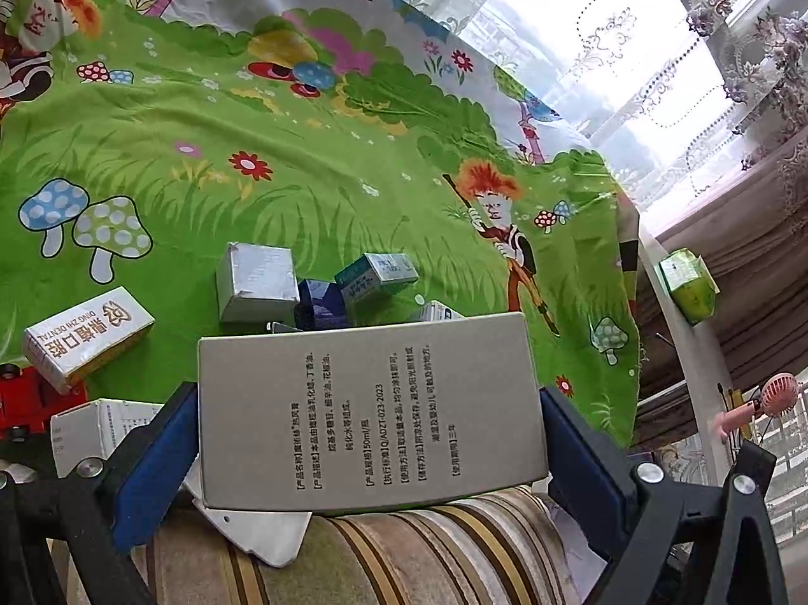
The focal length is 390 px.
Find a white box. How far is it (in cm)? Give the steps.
Position in the image: (256, 285)
Edges: (256, 321), (259, 245)
Size in pixels = sqrt((259 - 256)^2 + (321 - 245)^2) = 76 px
Physical size: about 4.8 cm
Depth = focal length * physical size / size in pixels = 390 * 4.8 / 76 = 24.6 cm
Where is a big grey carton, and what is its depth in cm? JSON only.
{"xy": [426, 411], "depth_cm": 9.7}
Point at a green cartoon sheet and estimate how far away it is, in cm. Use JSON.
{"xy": [122, 98], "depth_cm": 28.1}
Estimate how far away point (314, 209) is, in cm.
33.8
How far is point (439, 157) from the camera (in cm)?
50.6
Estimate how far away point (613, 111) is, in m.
0.645
